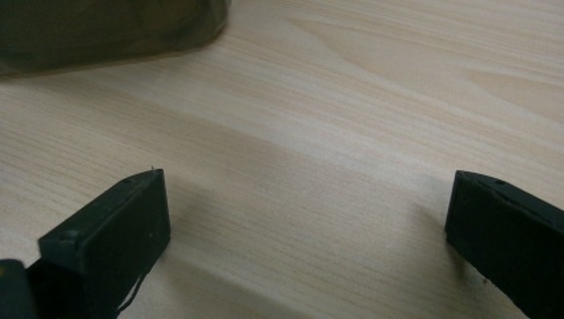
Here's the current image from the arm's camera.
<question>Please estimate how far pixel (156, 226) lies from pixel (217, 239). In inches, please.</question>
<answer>about 1.1 in</answer>
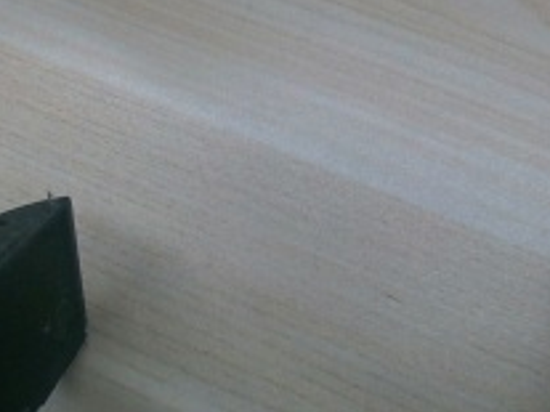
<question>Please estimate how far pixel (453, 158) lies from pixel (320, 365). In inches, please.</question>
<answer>about 1.9 in</answer>
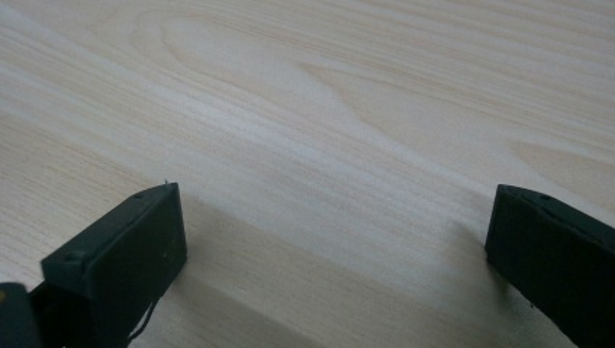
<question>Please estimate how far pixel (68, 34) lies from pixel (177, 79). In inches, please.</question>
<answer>about 2.4 in</answer>
